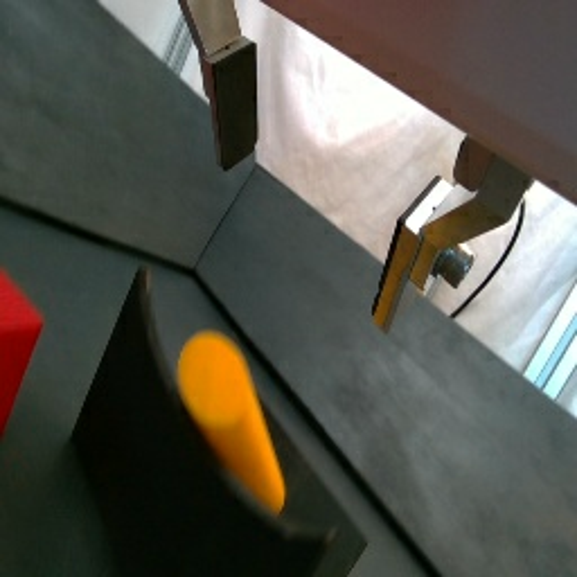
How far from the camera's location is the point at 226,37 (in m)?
0.137

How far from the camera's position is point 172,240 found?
44.0cm

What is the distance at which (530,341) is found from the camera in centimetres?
45.3

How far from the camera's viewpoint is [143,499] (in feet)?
0.467

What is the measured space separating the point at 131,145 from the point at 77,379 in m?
0.264

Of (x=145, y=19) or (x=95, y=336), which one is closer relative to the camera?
(x=95, y=336)

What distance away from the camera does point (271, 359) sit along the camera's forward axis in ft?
1.270

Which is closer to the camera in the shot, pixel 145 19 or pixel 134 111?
pixel 134 111

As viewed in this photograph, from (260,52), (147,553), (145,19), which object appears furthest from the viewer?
(145,19)

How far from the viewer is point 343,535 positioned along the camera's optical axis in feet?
0.631

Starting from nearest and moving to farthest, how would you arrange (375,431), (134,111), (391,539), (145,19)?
(391,539)
(375,431)
(134,111)
(145,19)

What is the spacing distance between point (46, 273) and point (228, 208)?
11.99 inches

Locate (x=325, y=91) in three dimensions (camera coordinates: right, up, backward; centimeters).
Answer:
(8.2, 27.8, -65.3)

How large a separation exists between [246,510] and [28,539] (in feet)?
0.281

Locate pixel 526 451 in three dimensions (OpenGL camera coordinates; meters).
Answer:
(0.231, -0.114, -0.330)

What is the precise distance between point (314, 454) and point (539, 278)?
1.194 ft

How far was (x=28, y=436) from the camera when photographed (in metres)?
0.160

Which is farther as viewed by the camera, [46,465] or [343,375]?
[343,375]

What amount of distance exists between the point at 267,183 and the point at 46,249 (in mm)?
348

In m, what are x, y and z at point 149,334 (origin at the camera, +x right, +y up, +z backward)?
(-0.057, -0.014, -0.153)

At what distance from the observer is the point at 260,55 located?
30.60 inches

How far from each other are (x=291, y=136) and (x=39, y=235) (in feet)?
1.577

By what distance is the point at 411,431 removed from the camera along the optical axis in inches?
13.41
